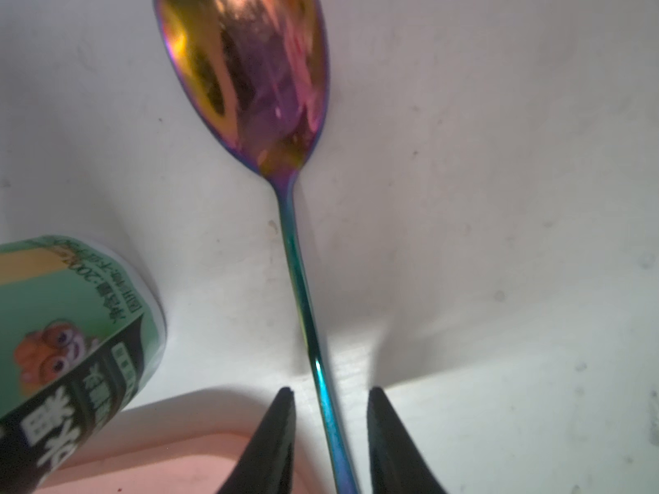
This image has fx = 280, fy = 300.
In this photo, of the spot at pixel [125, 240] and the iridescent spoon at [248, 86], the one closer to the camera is the iridescent spoon at [248, 86].
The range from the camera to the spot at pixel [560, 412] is 10 centimeters.
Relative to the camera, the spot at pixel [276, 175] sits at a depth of 8 centimeters.
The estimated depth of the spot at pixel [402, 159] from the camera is 8 centimeters.
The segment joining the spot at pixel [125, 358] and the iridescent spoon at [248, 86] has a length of 8 centimeters.
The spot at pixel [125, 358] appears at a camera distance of 9 centimeters.
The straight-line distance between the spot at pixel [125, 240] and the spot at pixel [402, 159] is 10 centimeters.
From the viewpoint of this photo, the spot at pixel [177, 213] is 9 centimeters away.
